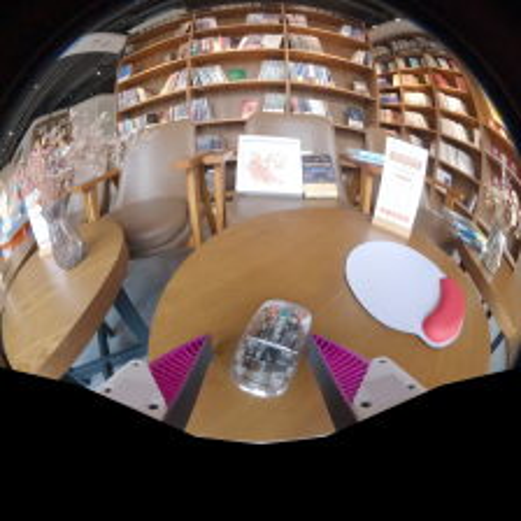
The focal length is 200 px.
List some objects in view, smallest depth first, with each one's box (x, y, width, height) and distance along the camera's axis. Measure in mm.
1. white sign stand: [372, 137, 56, 100]; 341 mm
2. book: [302, 154, 35, 44]; 845 mm
3. white picture board: [235, 135, 67, 63]; 848 mm
4. brown chair: [205, 112, 146, 118]; 856 mm
5. brown chair: [100, 119, 107, 139]; 872 mm
6. book: [347, 107, 16, 21]; 1477 mm
7. book: [242, 100, 16, 19]; 1566 mm

